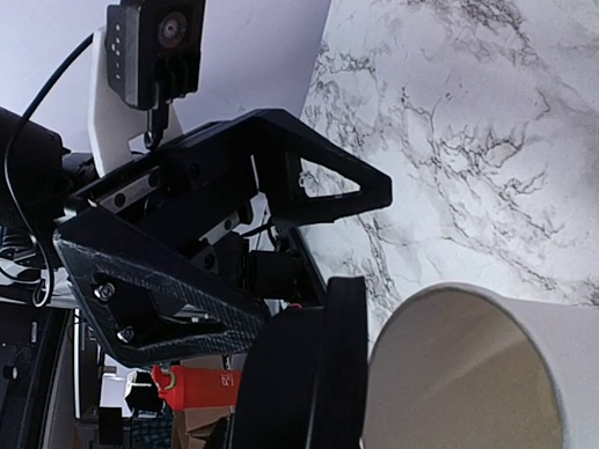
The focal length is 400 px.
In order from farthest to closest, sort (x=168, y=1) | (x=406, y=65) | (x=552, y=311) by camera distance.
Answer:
(x=406, y=65) > (x=168, y=1) > (x=552, y=311)

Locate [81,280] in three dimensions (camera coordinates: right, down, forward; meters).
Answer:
(-0.074, 0.019, 0.121)

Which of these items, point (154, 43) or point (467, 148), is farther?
point (467, 148)

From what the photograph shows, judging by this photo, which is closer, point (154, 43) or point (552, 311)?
point (552, 311)

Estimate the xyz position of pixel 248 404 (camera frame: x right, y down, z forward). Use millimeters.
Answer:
(-9, 35, 71)

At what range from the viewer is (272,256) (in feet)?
1.604

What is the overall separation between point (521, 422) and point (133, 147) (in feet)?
0.694

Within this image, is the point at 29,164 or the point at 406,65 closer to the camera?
the point at 29,164

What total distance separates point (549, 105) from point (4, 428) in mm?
5356

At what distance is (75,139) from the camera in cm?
55.5

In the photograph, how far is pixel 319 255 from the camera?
468mm

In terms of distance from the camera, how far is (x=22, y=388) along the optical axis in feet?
12.413

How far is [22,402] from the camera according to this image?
12.002 feet

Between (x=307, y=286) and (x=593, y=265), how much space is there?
34.6 cm

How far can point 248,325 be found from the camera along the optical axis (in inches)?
4.37

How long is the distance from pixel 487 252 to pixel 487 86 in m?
0.107

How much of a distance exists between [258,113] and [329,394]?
16.2 centimetres

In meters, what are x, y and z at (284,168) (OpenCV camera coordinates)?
(-0.008, -0.029, 0.204)

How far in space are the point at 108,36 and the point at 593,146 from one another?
8.73 inches

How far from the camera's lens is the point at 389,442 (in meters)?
0.130

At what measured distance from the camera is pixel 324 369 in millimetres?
69

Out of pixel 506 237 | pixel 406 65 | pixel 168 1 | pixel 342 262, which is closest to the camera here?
pixel 168 1

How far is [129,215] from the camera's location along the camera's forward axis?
16.5 centimetres
